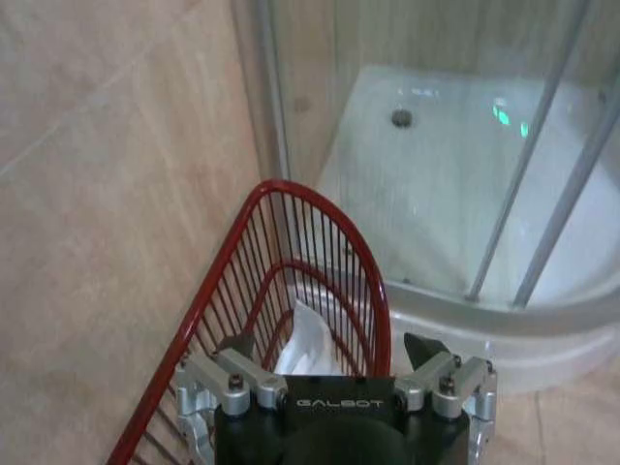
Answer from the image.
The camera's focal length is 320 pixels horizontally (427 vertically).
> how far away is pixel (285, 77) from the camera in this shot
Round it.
roughly 0.45 m
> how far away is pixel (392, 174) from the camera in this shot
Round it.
roughly 0.49 m
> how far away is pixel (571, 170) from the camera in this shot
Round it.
roughly 0.42 m
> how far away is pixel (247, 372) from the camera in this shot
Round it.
roughly 0.13 m
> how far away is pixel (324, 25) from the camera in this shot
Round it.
roughly 0.40 m
